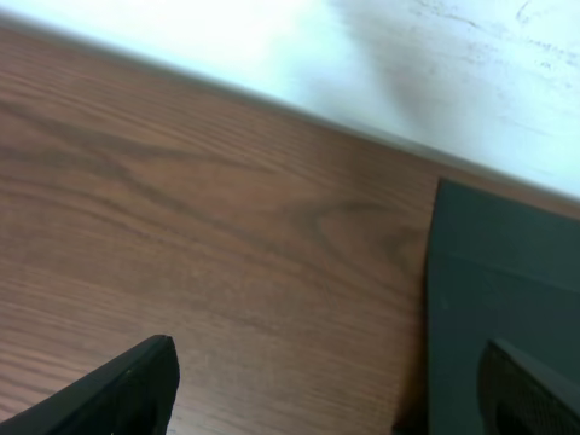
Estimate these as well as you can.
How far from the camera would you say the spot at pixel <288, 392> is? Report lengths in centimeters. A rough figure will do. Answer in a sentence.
The z-distance from the camera to the spot at pixel <288, 392> is 34 cm.
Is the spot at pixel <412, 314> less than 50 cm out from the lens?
Yes
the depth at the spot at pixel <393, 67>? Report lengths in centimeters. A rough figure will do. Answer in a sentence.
Seen from the camera, the spot at pixel <393, 67> lies at a depth of 34 cm.
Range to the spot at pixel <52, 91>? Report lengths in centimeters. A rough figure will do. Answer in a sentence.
Along the camera's viewing axis, the spot at pixel <52, 91> is 40 cm out.
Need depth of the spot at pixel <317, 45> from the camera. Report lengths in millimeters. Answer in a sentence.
The z-distance from the camera to the spot at pixel <317, 45> is 345 mm.
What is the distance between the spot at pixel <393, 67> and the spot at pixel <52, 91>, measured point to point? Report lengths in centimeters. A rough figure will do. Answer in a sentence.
The direct distance between the spot at pixel <393, 67> and the spot at pixel <52, 91> works out to 33 cm.
